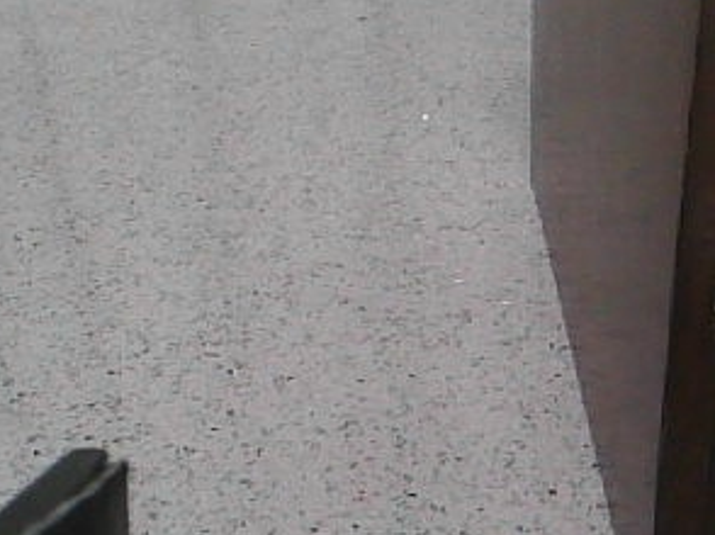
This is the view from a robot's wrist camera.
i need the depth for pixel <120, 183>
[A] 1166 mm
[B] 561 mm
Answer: B
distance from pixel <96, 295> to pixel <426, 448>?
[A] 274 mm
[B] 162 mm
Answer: B
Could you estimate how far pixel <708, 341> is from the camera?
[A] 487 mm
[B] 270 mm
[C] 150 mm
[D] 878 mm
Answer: B
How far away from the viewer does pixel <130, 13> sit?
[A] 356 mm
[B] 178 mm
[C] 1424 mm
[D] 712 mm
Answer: D
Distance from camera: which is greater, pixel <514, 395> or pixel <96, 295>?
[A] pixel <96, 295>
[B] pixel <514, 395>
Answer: A
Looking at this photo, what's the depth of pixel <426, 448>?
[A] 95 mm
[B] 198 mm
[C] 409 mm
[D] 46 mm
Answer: C
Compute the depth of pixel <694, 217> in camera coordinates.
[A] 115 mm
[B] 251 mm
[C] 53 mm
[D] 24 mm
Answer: B
